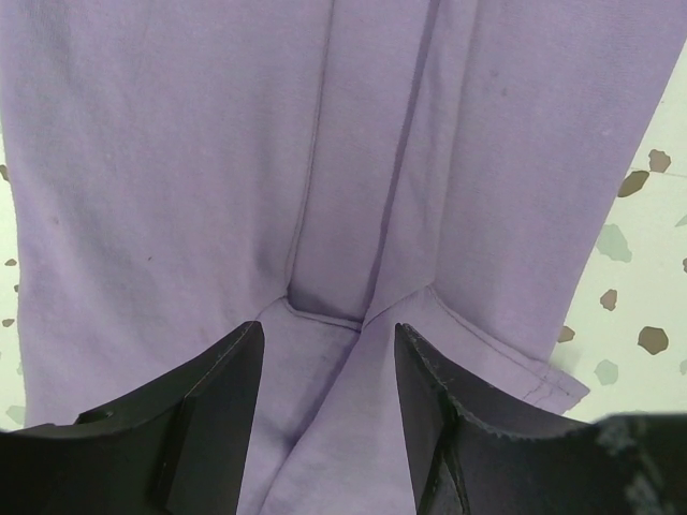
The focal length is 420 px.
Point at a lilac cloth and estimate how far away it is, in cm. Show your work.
Position in the image: (339, 171)
Edges: (19, 257), (585, 257)
Size in pixels = 585 - 19 = 566 px
Actual size ≈ 24.5 cm
Distance from the camera = focal length * actual size / size in pixels = 420 * 24.5 / 566 = 18.2 cm
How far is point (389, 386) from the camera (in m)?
0.20
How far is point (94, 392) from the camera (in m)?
0.20
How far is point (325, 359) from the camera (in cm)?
19.4
